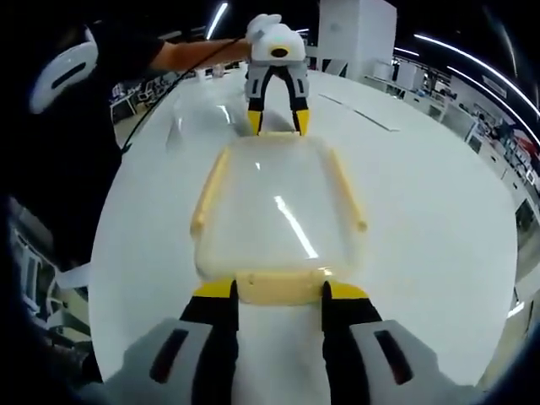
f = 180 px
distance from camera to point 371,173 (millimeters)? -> approximately 211 mm
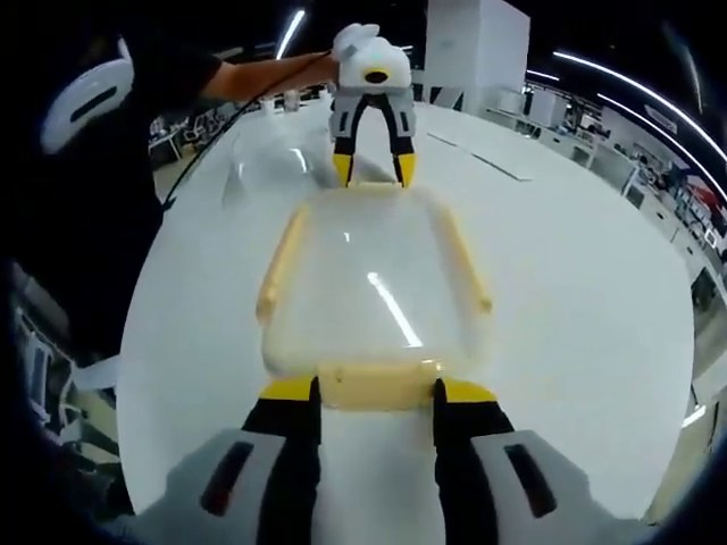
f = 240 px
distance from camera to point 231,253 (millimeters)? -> approximately 195 mm
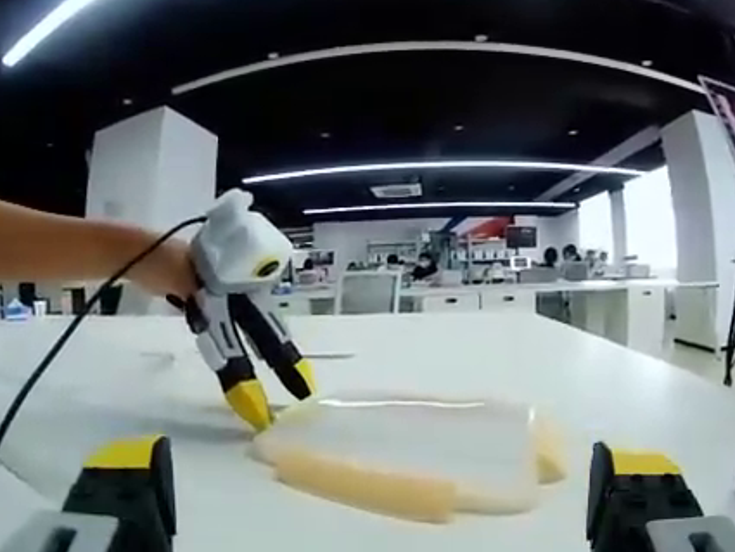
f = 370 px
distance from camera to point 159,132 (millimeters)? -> approximately 2810 mm
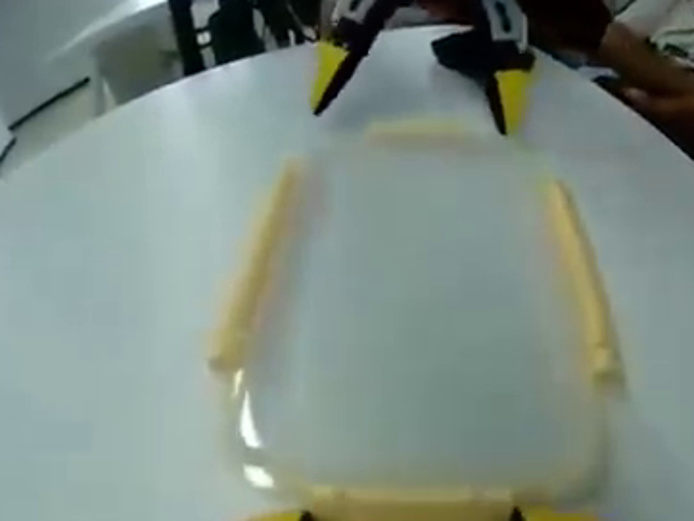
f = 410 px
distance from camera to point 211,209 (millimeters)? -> approximately 222 mm
